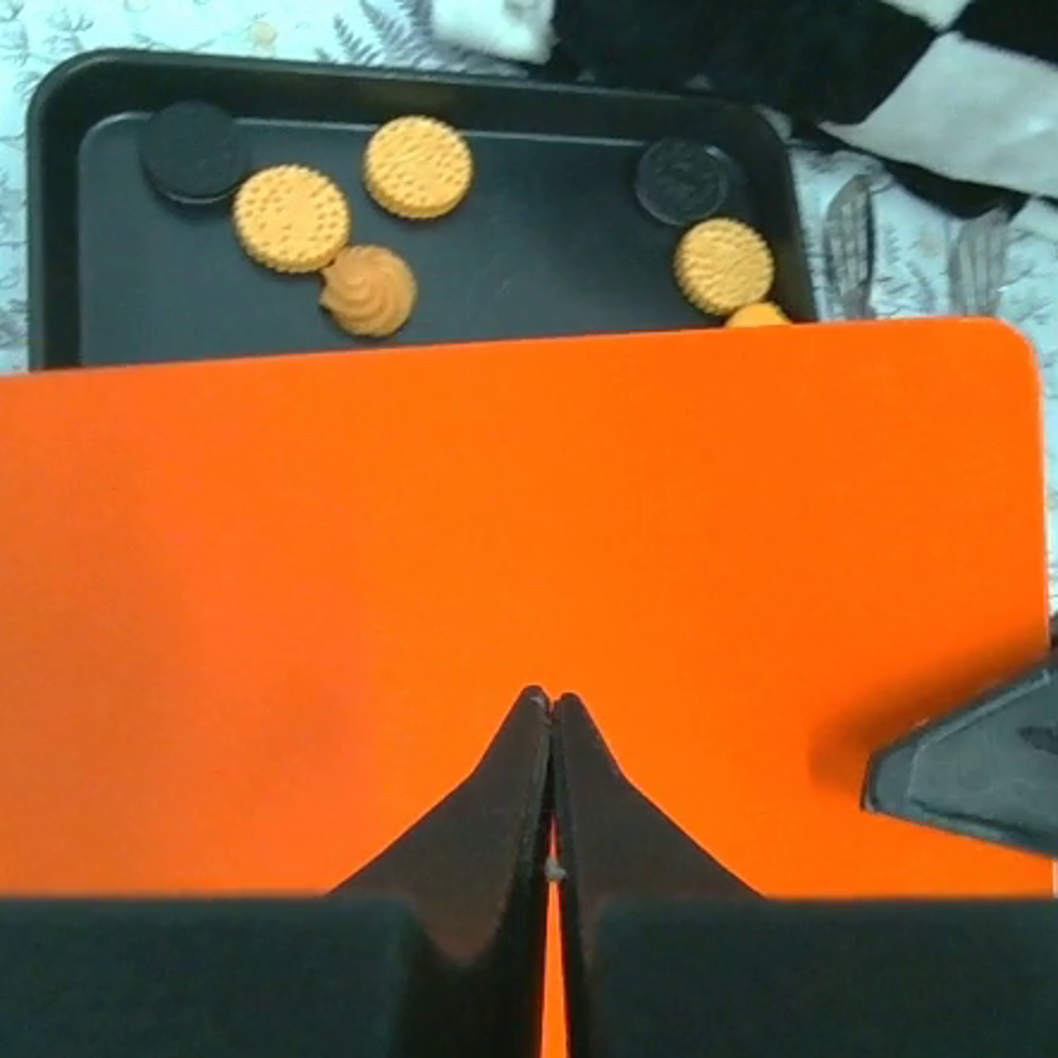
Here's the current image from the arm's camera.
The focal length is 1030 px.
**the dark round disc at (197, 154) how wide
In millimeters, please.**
45

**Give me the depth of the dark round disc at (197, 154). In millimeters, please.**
444

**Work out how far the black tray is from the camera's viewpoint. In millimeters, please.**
482

